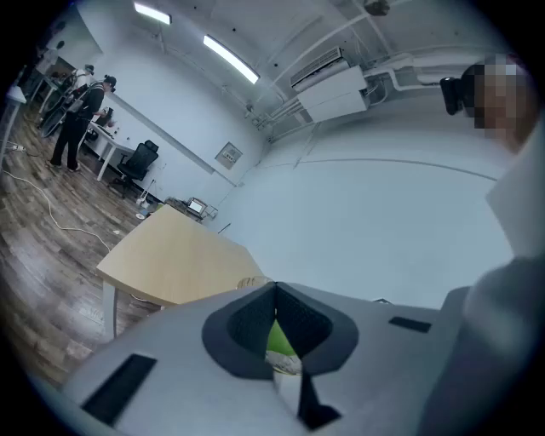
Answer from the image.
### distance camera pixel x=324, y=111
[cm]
approx. 140.5 centimeters

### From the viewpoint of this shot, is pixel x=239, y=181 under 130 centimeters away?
no

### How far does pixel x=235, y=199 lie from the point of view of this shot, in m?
approx. 2.821 meters

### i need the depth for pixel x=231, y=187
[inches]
approx. 121.5 inches

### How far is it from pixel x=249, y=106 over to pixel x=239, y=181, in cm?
approx. 174.7 centimeters

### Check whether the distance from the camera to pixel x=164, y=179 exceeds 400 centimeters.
no

